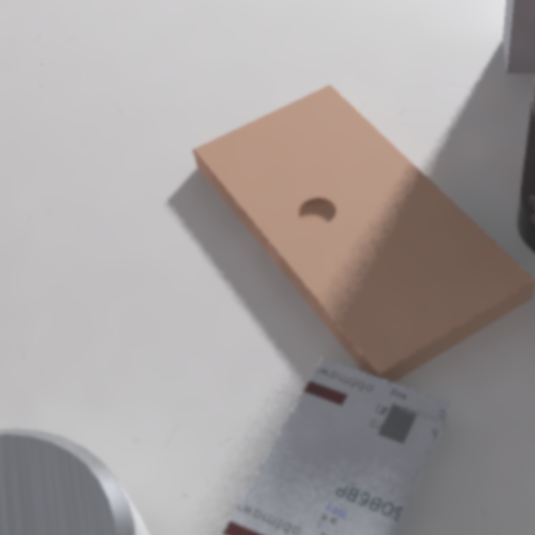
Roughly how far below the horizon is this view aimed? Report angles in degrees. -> 50 deg
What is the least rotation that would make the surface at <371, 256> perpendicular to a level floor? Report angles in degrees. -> 90 deg
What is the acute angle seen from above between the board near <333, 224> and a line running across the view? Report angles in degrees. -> 60 deg
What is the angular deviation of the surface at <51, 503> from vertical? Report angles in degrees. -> 90 deg
